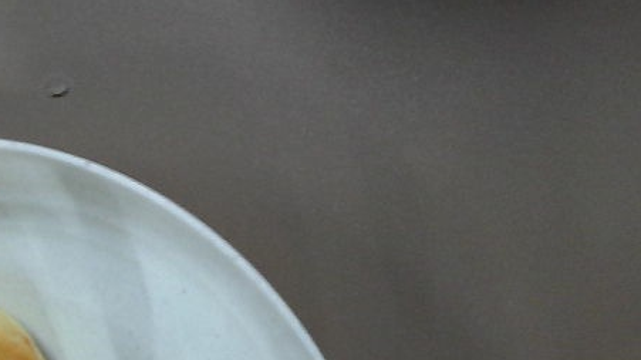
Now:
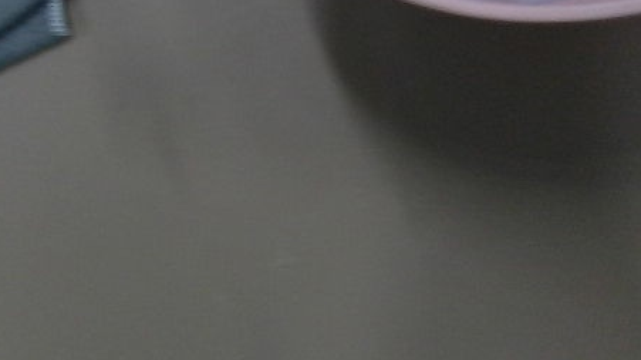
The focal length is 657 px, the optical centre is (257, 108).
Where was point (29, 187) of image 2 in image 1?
out of view
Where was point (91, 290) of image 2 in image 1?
out of view
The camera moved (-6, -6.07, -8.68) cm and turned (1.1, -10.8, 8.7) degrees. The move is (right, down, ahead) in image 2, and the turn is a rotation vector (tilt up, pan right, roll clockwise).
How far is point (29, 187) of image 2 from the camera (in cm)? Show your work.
Match in image 1: out of view, so can't triangulate
Depth ≈ 32.9 cm
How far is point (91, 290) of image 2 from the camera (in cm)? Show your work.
Match in image 1: out of view, so can't triangulate
Depth ≈ 31.6 cm
